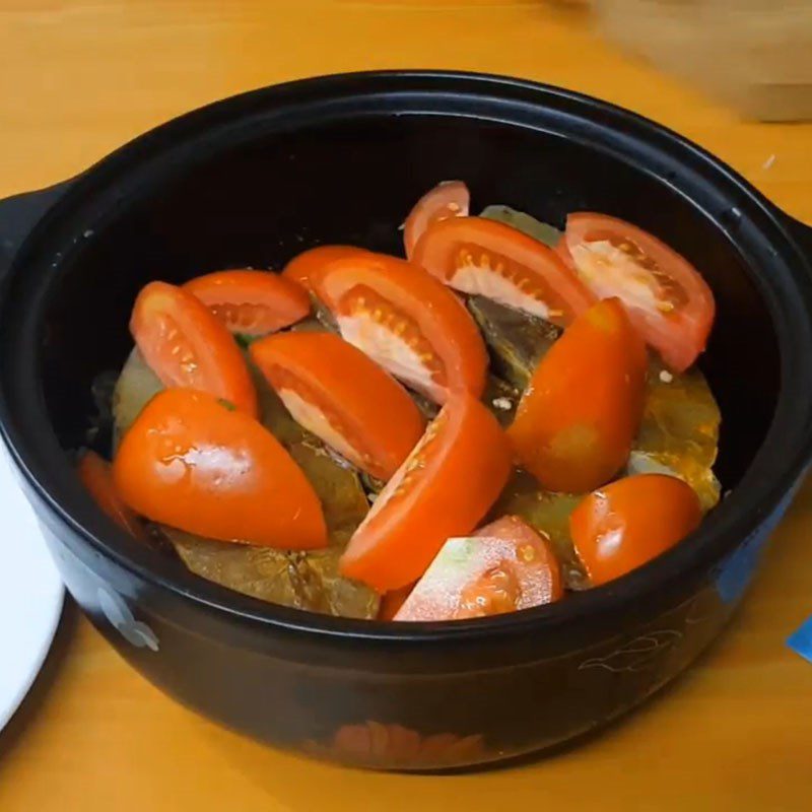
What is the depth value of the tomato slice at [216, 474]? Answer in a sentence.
The depth is 524 mm.
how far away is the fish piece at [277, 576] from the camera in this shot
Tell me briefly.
531 mm or so.
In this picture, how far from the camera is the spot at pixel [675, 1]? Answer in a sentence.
That's 768 mm.
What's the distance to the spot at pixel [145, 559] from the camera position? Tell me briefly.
Roughly 473 mm.
